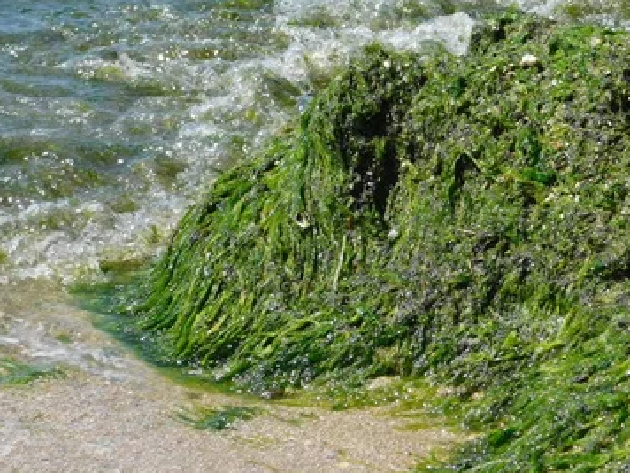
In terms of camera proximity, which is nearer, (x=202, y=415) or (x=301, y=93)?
(x=202, y=415)

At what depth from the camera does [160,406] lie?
4854 millimetres

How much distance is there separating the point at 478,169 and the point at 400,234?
1.28 ft

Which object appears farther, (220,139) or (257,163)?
(220,139)

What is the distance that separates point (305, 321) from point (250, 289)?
1.19 ft

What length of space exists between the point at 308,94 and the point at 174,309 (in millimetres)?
3063

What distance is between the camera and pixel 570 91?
5.01m

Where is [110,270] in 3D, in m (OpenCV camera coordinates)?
(-0.98, 0.16, 6.36)

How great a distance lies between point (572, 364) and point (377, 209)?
4.08 feet

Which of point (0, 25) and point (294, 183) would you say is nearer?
point (294, 183)

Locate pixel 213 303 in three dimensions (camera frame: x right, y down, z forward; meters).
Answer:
(-0.41, 0.27, 5.36)

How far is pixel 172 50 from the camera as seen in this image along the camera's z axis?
29.5ft

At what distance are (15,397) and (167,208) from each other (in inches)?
86.8

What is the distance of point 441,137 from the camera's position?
519cm

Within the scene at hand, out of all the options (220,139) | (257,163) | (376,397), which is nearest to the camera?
(376,397)

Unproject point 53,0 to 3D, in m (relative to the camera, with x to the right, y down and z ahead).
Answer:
(-1.96, -1.77, 9.98)

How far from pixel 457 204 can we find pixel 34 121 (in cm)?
379

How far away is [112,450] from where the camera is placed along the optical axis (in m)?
4.48

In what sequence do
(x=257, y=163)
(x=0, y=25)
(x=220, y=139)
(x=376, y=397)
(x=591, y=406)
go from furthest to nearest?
(x=0, y=25)
(x=220, y=139)
(x=257, y=163)
(x=376, y=397)
(x=591, y=406)

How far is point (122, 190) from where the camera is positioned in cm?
725

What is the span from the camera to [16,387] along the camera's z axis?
5.07 metres

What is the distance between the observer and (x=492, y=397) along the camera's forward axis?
4460 millimetres

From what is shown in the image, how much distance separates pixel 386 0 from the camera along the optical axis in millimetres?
9707
